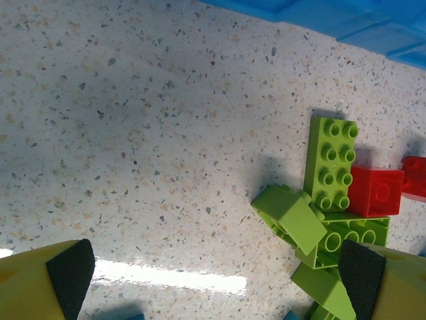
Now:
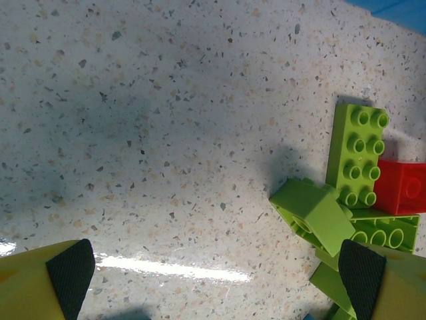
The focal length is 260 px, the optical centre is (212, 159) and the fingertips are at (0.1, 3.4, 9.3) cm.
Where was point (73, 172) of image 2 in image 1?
[74, 180]
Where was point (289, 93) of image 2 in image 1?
[267, 108]
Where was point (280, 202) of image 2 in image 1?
[260, 206]
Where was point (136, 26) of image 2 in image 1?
[129, 53]
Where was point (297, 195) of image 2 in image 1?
[275, 200]
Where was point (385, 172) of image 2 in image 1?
[357, 178]
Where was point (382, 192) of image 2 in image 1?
[354, 196]
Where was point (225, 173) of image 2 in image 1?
[210, 180]
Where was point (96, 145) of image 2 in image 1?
[94, 157]
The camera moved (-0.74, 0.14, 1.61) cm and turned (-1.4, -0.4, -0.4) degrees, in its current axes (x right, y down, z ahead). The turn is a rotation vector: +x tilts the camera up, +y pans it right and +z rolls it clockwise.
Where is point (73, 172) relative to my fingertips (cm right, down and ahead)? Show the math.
Same point in image 1: (74, 180)
Lens distortion: small
Corrected for the turn = (74, 180) rotated by (1.4, 0.4, 0.4) degrees = (76, 173)
Shift in x = 76 - 73 = 3 px, too small to triangulate
Depth: about 11.4 cm
Right of the camera = (x - centre x) * depth / focal length = (73 - 212) * 11.4 / 260 = -6.1 cm
Down from the camera = (y - centre y) * depth / focal length = (172 - 159) * 11.4 / 260 = 0.6 cm
From the fingertips = (right, down, depth) - fingertips = (-6.1, 0.6, 11.4) - (0.1, 3.4, 9.3) = (-6.2, -2.8, 2.1) cm
Between the fingers? no
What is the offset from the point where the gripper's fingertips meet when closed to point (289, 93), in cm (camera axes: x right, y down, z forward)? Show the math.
Same point in image 1: (267, 108)
Lens distortion: small
Corrected for the turn = (267, 108) rotated by (1.4, 0.4, 0.4) degrees = (270, 102)
Shift in x = 270 - 289 = -19 px
Pixels from centre = 270 - 212 = 58 px
Depth = (focal length * move right - pixels from centre * move ahead) / shift = (260 * (-0.74) - 58 * 1.61) / (-19) = (-192.4 - 93.38) / (-19) = -285.78 / (-19) = 15.0 cm
Right of the camera = (x - centre x) * depth / focal length = (289 - 212) * 15.0 / 260 = 4.4 cm
Down from the camera = (y - centre y) * depth / focal length = (93 - 159) * 15.0 / 260 = -3.8 cm
From the fingertips = (right, down, depth) - fingertips = (4.4, -3.8, 15.0) - (0.1, 3.4, 9.3) = (4.3, -7.2, 5.7) cm
Between the fingers? no
